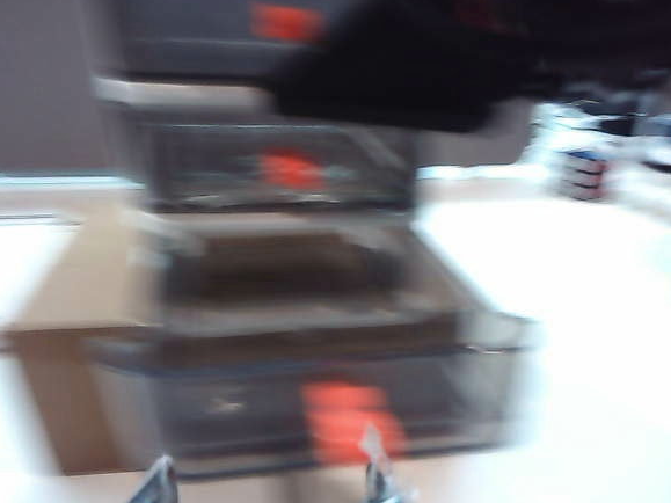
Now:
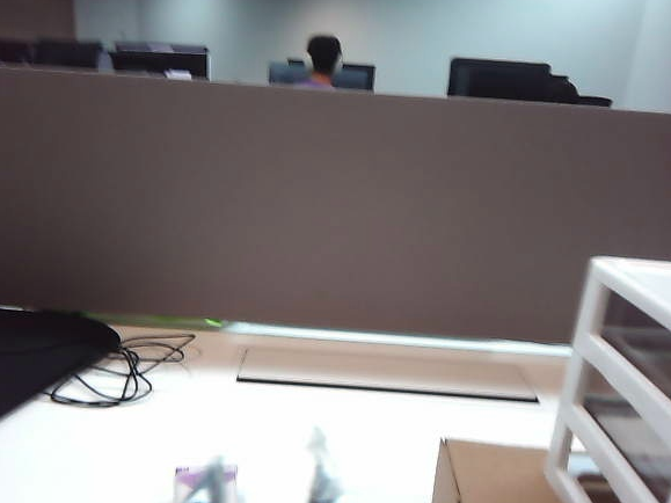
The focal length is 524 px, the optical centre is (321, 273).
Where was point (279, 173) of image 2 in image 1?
out of view
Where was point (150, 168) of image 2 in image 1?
out of view
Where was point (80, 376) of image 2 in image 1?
out of view
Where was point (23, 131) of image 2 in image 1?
out of view
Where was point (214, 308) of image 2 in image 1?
out of view
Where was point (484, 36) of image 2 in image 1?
out of view
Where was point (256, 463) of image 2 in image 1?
out of view
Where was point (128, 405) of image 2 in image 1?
out of view
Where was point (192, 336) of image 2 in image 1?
out of view
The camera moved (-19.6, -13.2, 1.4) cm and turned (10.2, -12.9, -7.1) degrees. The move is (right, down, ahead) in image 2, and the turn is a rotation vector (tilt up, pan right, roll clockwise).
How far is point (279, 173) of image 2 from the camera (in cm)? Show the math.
In image 1: out of view, so can't triangulate
Depth by eye ≈ 70.2 cm
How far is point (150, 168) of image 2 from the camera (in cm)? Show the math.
In image 1: out of view, so can't triangulate
Depth by eye ≈ 71.0 cm
